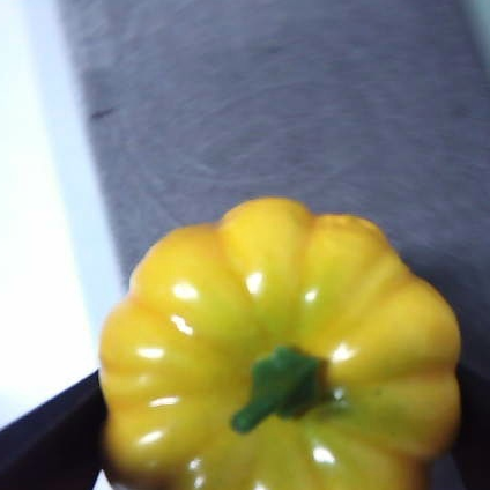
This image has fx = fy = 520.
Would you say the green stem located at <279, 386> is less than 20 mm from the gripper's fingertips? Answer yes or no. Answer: no
